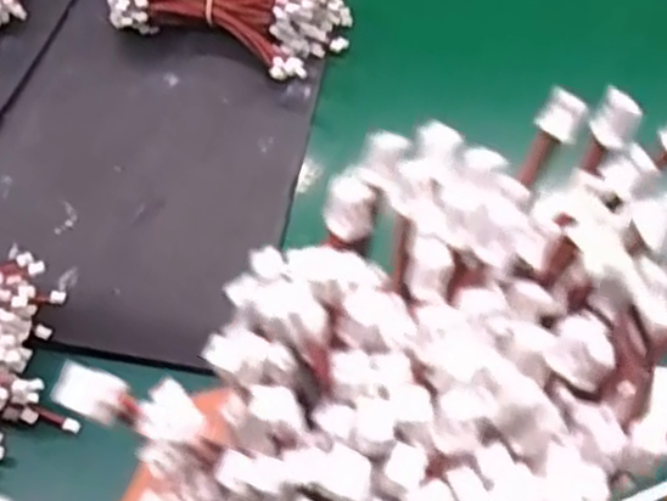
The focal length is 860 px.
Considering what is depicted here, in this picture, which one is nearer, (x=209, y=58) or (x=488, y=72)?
(x=209, y=58)

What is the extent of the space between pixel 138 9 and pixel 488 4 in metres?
0.512

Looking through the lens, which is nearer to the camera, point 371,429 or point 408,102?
point 371,429

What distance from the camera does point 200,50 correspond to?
0.587 metres

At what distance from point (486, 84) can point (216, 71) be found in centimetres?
51.6

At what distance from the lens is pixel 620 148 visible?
136 mm

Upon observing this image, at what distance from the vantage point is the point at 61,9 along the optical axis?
1.990 ft

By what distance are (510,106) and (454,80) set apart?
0.260ft

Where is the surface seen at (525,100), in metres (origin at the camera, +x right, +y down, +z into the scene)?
(0.226, -0.178, 1.022)

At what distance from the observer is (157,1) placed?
574 millimetres

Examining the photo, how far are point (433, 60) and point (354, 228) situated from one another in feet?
2.945

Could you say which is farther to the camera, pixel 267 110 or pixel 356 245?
pixel 267 110

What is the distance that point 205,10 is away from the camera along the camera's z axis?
58.2cm

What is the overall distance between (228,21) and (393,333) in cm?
49.0

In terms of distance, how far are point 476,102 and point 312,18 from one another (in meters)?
0.490

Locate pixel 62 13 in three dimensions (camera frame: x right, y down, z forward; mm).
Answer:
(-195, -170, 604)

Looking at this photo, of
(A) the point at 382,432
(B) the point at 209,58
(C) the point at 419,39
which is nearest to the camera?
(A) the point at 382,432

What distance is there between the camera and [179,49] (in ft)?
1.931

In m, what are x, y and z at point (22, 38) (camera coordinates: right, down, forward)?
(-0.216, -0.147, 0.583)

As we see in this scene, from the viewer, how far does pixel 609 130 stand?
5.35 inches

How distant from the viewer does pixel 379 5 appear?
0.949 m

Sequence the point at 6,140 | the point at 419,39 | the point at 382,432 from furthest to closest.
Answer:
the point at 419,39 > the point at 6,140 > the point at 382,432

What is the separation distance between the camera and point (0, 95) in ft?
1.796
